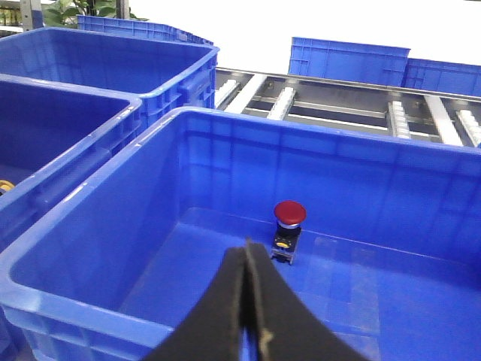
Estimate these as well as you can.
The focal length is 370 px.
Query: To push the blue box seen at (363, 63) out of the shot without it ever being centred, should the camera turn left or right?
Result: left
Query: When resizing the outline of the blue box seen at (363, 63) to match the red-capped button seen at (289, 212), would a scale factor above 1 be an error?
Result: yes
Query: Is the arm more likely to bump nearby things while moving the blue box seen at (363, 63) than while moving the red-capped button seen at (289, 212)?
Result: yes
